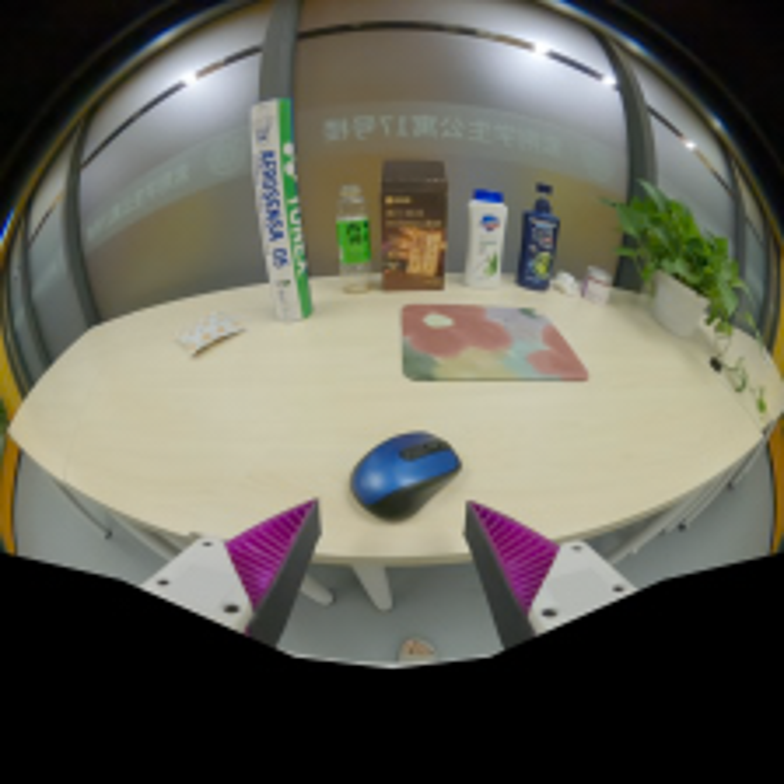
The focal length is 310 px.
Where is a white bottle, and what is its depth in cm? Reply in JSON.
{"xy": [488, 211], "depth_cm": 47.4}
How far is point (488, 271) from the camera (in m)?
0.550
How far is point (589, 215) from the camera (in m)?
0.607
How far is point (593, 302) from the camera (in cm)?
55.5
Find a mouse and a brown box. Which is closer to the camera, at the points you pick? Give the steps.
Mouse: at (404, 470), depth ≈ 21.9 cm
Brown box: at (411, 190), depth ≈ 44.0 cm
Compare the depths: 21.9 < 44.0
Closer to the camera: mouse
